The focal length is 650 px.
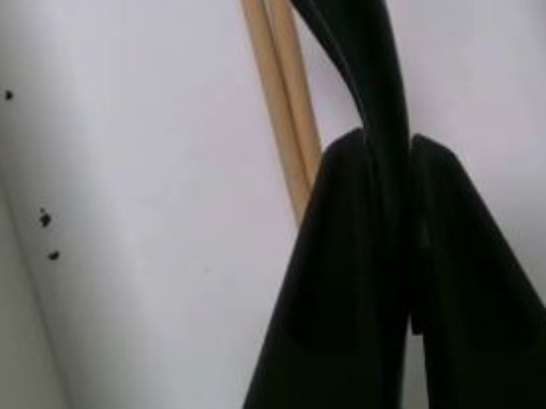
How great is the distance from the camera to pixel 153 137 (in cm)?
23.0

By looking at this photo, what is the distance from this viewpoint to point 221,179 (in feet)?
0.740

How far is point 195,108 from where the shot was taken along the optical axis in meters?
0.225

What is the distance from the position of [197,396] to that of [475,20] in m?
0.161

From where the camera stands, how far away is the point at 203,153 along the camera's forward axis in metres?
0.226

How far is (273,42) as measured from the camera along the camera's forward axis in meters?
0.219

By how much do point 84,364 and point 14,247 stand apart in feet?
0.155

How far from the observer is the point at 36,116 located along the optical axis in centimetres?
23.9

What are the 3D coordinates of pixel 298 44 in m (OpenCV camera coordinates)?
(0.009, -0.054, 0.218)

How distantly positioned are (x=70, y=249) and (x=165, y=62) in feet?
0.243

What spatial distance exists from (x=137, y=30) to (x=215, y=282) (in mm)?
91

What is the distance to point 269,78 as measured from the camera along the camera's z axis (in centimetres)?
21.7

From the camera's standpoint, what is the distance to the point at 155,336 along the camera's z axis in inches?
9.24

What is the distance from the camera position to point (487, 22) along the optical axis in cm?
21.2

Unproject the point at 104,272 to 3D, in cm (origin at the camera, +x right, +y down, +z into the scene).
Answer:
(-5.8, 2.4, 23.7)

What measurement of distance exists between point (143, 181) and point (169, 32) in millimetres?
52

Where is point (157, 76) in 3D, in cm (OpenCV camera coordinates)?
(-3.9, -4.4, 22.8)

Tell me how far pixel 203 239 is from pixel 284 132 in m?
0.047
